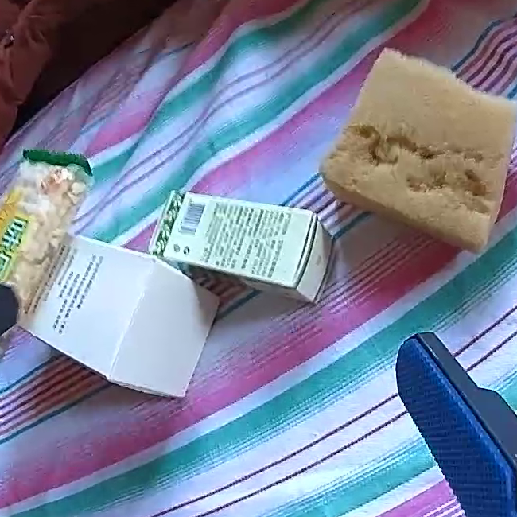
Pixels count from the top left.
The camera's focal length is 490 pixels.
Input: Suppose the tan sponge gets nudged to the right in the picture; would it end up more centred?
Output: no
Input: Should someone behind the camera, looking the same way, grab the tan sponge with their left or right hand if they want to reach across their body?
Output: left
